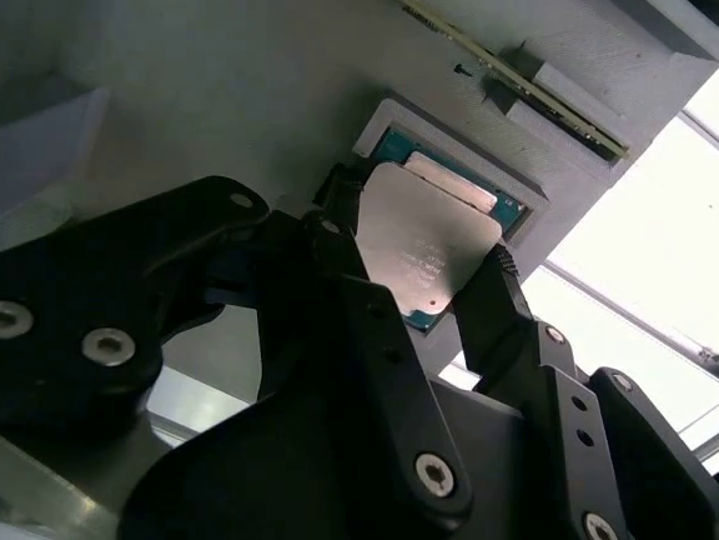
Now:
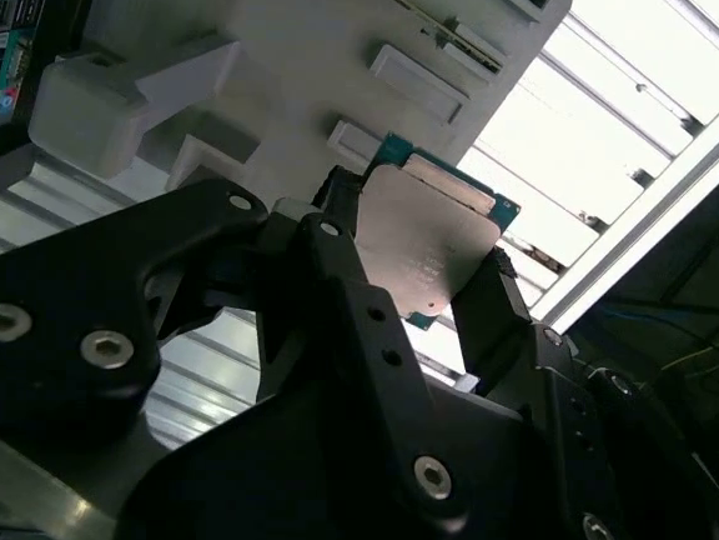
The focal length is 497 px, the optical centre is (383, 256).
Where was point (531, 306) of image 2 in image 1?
hidden
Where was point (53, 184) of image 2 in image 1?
out of view
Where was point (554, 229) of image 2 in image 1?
[661, 381]
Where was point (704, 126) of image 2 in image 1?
out of view
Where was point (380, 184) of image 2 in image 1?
moved
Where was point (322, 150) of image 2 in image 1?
hidden
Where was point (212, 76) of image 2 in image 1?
[46, 161]
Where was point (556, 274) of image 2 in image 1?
hidden
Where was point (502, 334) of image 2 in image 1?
on the gripper
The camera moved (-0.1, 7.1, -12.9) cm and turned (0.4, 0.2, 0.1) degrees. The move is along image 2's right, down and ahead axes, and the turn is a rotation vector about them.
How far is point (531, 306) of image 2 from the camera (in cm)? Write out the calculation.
Same point in image 1: hidden, so can't triangulate
Estimated depth ≈ 36.2 cm
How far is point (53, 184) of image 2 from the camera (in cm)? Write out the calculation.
Same point in image 1: out of view, so can't triangulate
Estimated depth ≈ 31.9 cm
